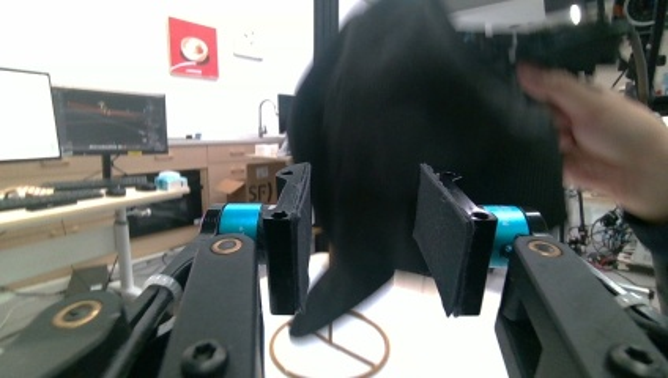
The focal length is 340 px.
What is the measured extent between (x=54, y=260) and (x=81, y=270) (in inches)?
24.59

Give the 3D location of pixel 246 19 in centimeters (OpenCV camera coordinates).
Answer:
(-94.7, -182.9, 367.4)

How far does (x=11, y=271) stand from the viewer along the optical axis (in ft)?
4.74

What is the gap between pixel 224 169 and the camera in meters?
2.95

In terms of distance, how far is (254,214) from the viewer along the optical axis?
0.09 meters

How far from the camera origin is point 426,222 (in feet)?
0.35

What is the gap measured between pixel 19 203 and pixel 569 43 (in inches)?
64.52

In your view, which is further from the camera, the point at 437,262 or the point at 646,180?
the point at 646,180

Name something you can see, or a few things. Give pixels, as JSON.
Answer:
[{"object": "hanging cap", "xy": [408, 118]}]

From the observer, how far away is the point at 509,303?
7.6 cm

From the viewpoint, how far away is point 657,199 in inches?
9.44

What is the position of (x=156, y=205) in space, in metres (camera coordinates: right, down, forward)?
(-1.337, 0.124, 2.565)

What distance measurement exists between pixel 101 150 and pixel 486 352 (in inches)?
72.28

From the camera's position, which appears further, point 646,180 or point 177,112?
point 177,112

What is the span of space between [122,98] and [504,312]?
1.99 m

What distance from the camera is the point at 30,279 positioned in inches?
77.68

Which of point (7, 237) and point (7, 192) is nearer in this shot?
point (7, 192)

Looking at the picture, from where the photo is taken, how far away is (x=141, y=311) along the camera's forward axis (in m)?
0.06
